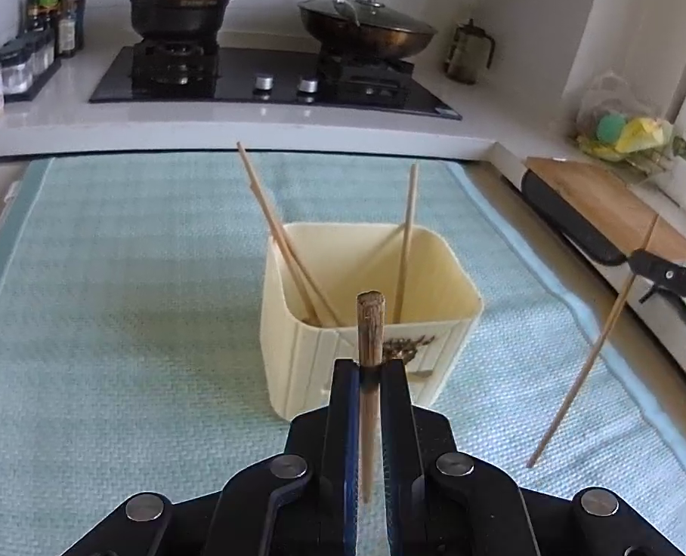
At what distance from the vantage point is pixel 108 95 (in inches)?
28.09

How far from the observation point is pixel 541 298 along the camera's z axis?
1.919 feet

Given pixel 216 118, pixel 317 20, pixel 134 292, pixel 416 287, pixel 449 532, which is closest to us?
pixel 449 532

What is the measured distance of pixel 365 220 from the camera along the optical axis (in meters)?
0.67

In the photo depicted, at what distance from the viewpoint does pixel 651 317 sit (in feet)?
1.80

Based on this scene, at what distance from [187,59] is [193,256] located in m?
0.53

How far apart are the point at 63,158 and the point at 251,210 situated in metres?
0.35

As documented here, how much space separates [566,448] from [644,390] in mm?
171

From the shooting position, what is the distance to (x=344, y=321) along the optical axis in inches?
18.71

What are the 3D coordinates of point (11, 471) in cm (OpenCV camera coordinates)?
(-27.1, 16.1, 28.5)

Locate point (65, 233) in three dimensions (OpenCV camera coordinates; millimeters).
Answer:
(-354, -52, 517)

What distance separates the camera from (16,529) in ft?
0.82

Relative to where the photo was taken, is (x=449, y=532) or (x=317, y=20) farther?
(x=317, y=20)

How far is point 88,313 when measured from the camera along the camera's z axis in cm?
43.4

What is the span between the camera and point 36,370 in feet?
1.20

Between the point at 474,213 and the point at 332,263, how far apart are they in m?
0.40

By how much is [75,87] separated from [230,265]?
567mm

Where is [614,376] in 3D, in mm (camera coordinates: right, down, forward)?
(335, 127, 500)

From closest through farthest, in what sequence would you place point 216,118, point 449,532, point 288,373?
point 449,532 → point 288,373 → point 216,118

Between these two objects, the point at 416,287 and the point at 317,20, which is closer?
the point at 416,287

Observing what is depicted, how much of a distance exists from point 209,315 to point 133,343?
8.7cm

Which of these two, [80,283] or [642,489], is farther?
[80,283]

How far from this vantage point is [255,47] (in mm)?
1141
